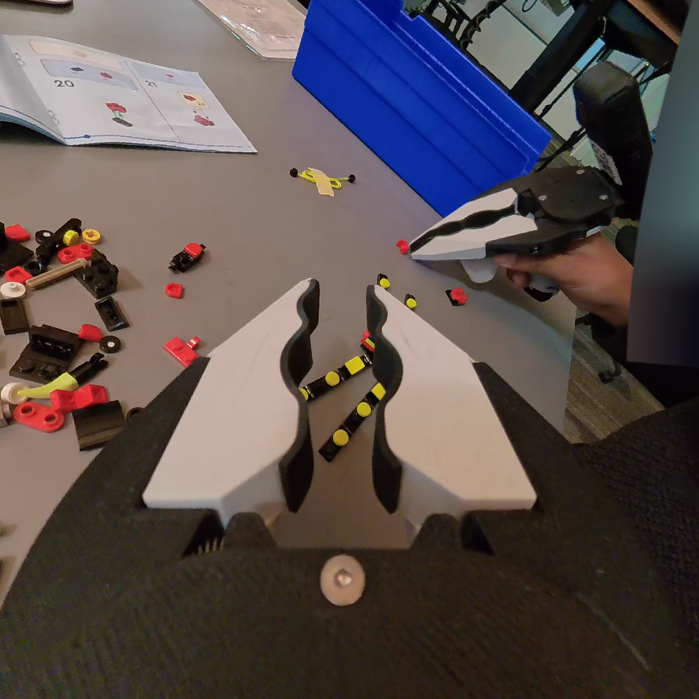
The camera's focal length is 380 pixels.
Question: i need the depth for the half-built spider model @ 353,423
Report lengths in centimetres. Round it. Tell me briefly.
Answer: The half-built spider model @ 353,423 appears at a camera distance of 21 cm.

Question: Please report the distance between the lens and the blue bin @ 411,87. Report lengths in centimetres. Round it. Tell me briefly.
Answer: The distance from the camera to the blue bin @ 411,87 is 36 cm.

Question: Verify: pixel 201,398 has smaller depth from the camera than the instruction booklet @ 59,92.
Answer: Yes

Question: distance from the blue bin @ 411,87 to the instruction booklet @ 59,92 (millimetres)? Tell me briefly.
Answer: Taking depth into account, the blue bin @ 411,87 and the instruction booklet @ 59,92 are 293 mm apart.

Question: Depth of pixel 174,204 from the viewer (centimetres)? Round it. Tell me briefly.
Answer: In this image, the depth of pixel 174,204 is roughly 23 cm.

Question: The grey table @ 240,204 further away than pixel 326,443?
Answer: Yes

